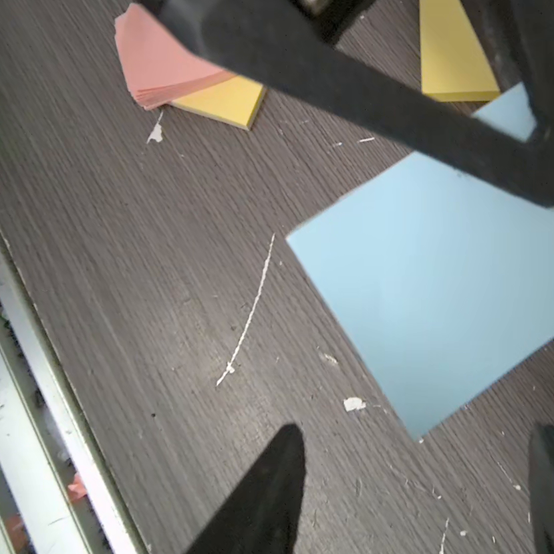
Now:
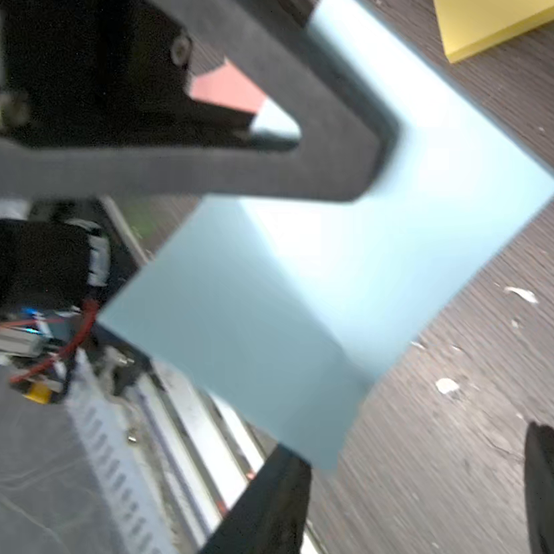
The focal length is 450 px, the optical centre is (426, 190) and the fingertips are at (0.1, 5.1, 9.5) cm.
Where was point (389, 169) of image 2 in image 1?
out of view
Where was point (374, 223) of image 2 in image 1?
[544, 237]
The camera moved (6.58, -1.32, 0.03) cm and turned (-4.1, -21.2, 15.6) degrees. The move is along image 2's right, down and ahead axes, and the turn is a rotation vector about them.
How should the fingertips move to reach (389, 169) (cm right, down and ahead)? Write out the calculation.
Same point in image 1: out of view, so can't triangulate
Depth ≈ 8.2 cm
Right of the camera = (x − centre x) × depth / focal length = (389 − 426) × 8.2 / 450 = -0.7 cm
Down from the camera = (y − centre y) × depth / focal length = (169 − 190) × 8.2 / 450 = -0.4 cm
Offset = (right, down, depth) − fingertips = (-0.7, -0.4, 8.2) − (0.1, 5.1, 9.5) = (-0.8, -5.5, -1.3) cm
Between the fingers? no
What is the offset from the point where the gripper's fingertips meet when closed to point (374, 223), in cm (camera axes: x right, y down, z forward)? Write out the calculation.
Same point in image 1: (544, 237)
Lens distortion: small
With the camera's turn undone = (544, 237) rotated by (4.1, 21.2, -15.6) degrees = (755, 145)
Parallax in x = 755 − 374 = 381 px
Pixels from centre = 755 − 426 = 329 px
Depth = (focal length × move right − pixels from centre × move ahead) / parallax = (450 × 6.58 − 329 × 0.03) / 381 = (2961 − 9.87) / 381 = 2951.13 / 381 = 7.7 cm
Right of the camera = (x − centre x) × depth / focal length = (374 − 426) × 7.7 / 450 = -0.9 cm
Down from the camera = (y − centre y) × depth / focal length = (223 − 190) × 7.7 / 450 = 0.6 cm
Offset = (right, down, depth) − fingertips = (-0.9, 0.6, 7.7) − (0.1, 5.1, 9.5) = (-1.0, -4.5, -1.8) cm
Between the fingers? no
